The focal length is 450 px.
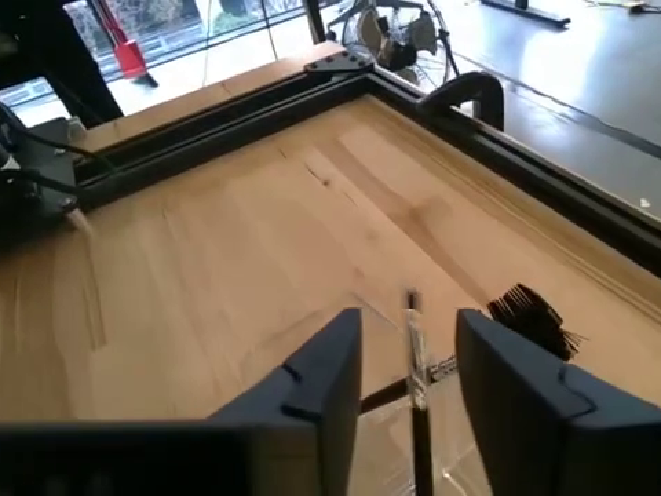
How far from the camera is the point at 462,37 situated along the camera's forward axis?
2.68 meters

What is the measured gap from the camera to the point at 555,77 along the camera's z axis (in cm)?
211.8

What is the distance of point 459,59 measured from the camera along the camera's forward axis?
2.48 meters

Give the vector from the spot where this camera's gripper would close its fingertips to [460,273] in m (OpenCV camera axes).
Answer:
(0.063, -0.002, 0.173)

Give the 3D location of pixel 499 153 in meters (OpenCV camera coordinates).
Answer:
(0.133, -0.074, 0.339)

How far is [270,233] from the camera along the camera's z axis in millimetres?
350

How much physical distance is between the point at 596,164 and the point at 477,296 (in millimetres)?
1667

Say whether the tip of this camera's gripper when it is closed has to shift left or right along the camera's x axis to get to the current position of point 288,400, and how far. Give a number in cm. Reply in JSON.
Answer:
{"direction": "left", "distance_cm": 2.7}

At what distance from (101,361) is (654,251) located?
34.7 cm

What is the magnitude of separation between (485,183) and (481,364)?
0.919 feet

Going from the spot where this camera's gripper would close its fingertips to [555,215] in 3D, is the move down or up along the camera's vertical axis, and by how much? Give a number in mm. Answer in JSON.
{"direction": "up", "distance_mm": 42}

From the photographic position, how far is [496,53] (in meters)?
2.44

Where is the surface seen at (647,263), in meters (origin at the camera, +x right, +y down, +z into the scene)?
(0.190, 0.010, 0.249)

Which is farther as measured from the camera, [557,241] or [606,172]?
[606,172]

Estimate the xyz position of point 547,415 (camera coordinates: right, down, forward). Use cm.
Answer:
(3.1, 2.4, 6.0)

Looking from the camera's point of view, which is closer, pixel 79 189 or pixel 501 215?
pixel 501 215

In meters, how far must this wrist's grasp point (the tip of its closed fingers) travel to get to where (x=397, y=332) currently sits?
0.16

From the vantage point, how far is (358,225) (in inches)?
13.23

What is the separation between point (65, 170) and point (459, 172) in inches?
13.77

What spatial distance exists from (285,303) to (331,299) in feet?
0.10

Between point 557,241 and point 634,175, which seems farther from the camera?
point 634,175

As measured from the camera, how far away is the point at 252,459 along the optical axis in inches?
1.38

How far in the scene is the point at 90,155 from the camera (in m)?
0.44

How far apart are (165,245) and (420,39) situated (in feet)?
5.65

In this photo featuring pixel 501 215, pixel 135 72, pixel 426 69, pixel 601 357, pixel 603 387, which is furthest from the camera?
pixel 135 72

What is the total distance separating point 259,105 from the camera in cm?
49.2

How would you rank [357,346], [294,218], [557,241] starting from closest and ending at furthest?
[357,346] < [557,241] < [294,218]
